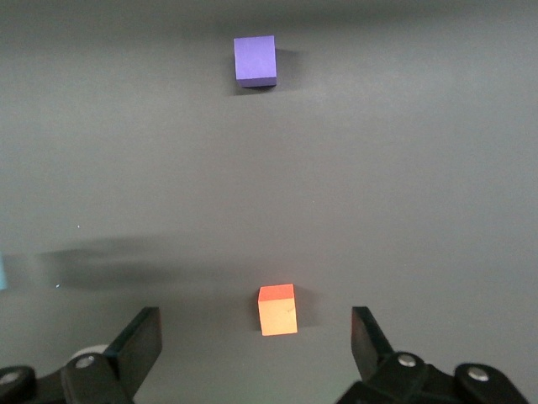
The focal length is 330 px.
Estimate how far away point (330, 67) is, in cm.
53.5
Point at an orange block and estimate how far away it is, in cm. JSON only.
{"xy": [277, 309], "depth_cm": 54.4}
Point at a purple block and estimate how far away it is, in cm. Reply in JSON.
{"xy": [255, 61], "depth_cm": 48.8}
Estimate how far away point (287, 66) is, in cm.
53.7
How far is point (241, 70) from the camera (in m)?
0.491
